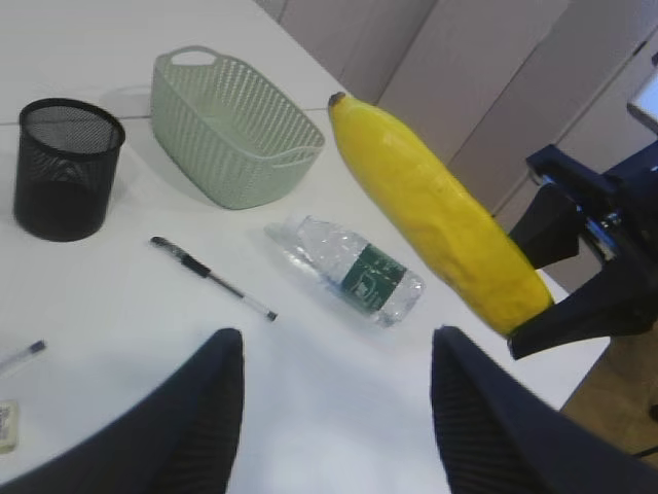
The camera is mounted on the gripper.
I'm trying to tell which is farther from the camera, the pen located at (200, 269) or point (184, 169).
point (184, 169)
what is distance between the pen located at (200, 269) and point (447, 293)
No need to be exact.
roughly 33 centimeters
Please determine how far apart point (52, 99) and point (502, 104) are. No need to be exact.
roughly 170 centimeters
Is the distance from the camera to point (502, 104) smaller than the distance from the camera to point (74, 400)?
no
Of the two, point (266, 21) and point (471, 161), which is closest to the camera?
point (266, 21)
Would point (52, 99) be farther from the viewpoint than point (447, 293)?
no
